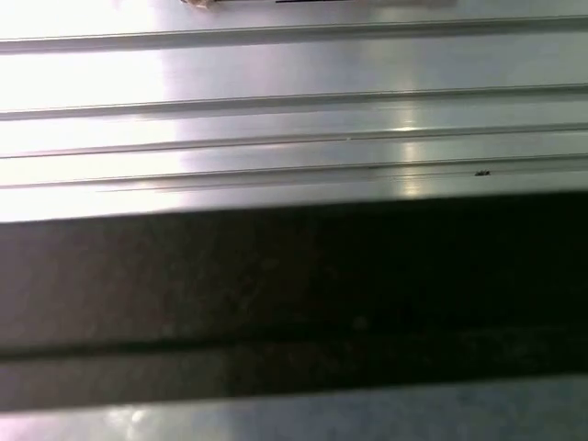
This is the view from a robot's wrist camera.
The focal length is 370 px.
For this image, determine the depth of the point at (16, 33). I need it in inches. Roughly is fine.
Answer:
Approx. 8 in.
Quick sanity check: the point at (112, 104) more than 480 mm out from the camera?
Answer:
No.
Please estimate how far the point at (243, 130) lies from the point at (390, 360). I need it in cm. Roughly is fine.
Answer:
Approx. 16 cm.
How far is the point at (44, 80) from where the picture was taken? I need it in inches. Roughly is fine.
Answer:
Approx. 8 in.
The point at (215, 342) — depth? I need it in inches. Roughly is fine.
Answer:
Approx. 8 in.
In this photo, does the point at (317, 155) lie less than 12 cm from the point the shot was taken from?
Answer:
No.
